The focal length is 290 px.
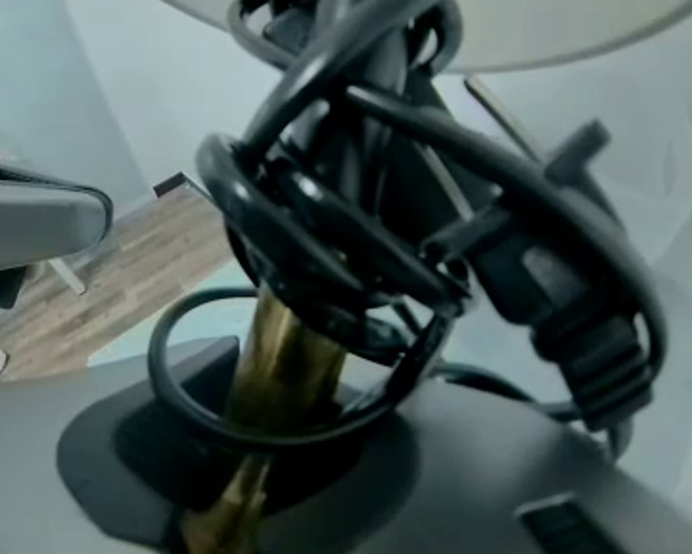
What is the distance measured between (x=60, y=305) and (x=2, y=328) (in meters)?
0.44

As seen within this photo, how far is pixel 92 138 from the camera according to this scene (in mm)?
1078

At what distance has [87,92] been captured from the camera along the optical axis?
3.003 ft

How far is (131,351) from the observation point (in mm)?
329

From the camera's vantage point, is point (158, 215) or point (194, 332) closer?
point (194, 332)

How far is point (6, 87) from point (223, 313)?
1744 mm

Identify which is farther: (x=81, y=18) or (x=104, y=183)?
(x=104, y=183)

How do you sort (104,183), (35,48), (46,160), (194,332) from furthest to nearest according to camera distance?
(104,183) > (46,160) > (35,48) > (194,332)

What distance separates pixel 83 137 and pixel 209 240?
0.99 metres

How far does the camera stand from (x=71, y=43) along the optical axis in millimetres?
700

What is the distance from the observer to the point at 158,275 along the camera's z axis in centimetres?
121.5

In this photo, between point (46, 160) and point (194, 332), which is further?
point (46, 160)

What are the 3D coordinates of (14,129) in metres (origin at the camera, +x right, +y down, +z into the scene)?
(-1.668, -0.660, 0.705)

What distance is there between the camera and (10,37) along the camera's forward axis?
43.4 centimetres

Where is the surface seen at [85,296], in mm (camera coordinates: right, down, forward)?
(-1268, 185, 1103)

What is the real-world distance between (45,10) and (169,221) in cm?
141.8

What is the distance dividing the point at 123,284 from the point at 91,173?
75.4 cm

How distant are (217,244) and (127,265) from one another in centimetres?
51.2

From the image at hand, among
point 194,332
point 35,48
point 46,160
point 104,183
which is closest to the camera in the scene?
point 194,332

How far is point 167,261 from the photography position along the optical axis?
4.158 feet

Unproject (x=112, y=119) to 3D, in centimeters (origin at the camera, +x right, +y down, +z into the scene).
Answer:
(-130.2, -85.3, 110.8)

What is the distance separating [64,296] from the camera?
108.4 cm

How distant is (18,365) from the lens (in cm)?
84.0
